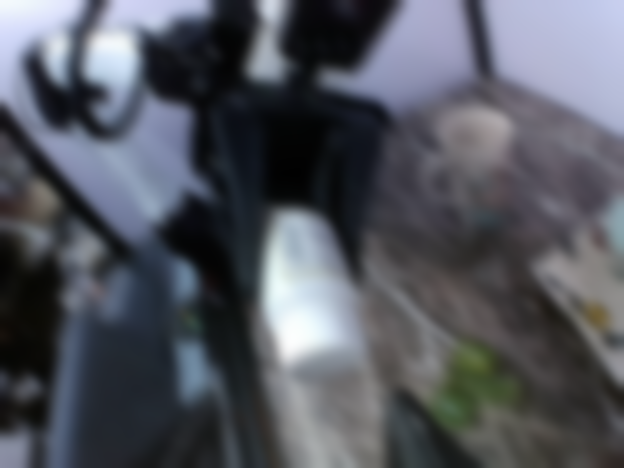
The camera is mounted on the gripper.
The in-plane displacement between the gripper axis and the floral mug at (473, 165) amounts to 0.192 m right and 0.011 m up.
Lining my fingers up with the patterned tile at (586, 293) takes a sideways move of 0.321 m right.
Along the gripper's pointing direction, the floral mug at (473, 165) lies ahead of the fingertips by 0.279 m.
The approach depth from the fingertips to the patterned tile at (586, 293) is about 0.164 m.
